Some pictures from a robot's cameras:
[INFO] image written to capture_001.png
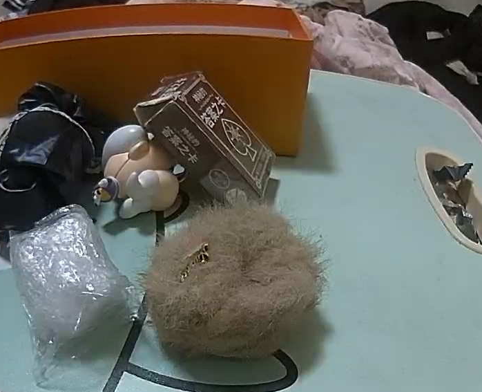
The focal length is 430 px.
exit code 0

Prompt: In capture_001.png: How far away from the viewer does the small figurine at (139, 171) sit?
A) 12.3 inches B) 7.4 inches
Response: B

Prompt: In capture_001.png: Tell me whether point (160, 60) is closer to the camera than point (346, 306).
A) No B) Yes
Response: A

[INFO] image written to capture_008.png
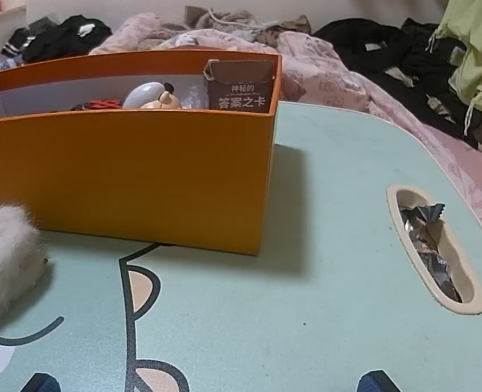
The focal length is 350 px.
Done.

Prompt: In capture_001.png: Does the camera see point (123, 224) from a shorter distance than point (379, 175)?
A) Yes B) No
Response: A

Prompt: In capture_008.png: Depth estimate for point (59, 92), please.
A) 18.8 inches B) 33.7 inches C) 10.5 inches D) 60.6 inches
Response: C

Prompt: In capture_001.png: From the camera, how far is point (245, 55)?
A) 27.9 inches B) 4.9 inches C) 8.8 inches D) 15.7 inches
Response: C

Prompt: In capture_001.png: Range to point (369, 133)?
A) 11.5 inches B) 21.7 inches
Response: A

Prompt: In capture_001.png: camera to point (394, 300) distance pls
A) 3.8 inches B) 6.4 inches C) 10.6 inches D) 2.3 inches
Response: B

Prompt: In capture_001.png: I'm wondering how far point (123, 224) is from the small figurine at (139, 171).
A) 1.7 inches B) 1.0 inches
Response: B

